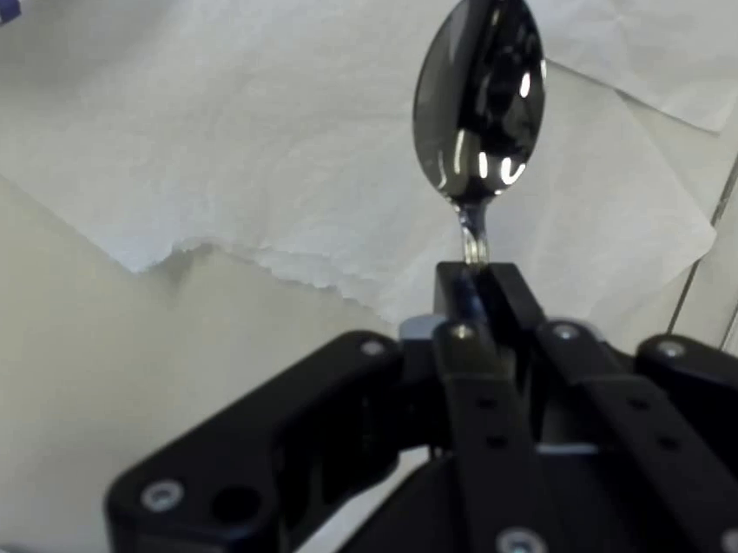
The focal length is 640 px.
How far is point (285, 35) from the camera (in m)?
0.218
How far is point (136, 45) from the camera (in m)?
0.208
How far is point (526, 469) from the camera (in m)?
0.082
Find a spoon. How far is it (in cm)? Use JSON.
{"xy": [481, 93], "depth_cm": 15.9}
